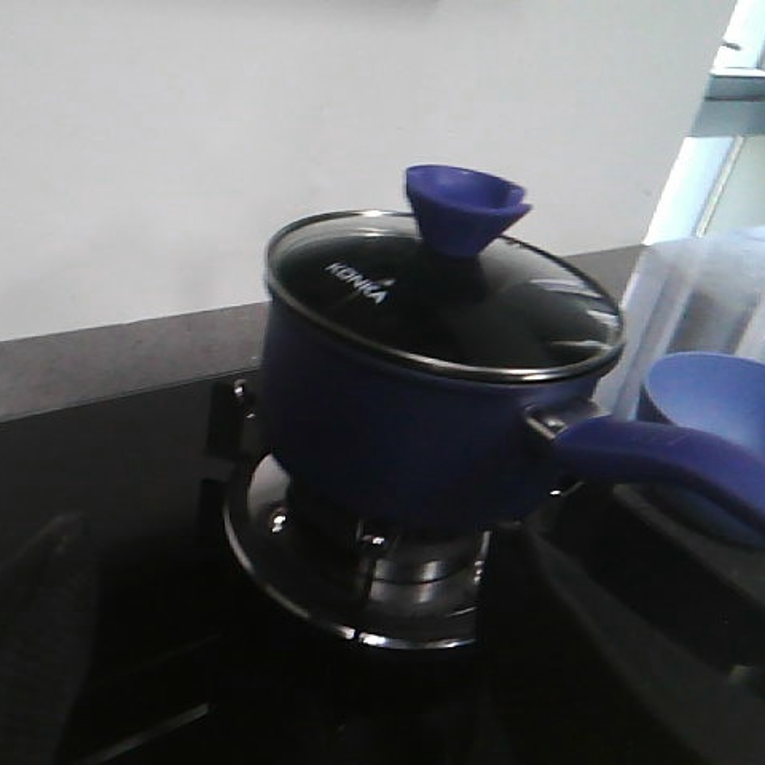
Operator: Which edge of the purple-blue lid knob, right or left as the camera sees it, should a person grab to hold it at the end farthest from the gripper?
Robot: right
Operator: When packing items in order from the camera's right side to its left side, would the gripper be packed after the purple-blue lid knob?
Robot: yes
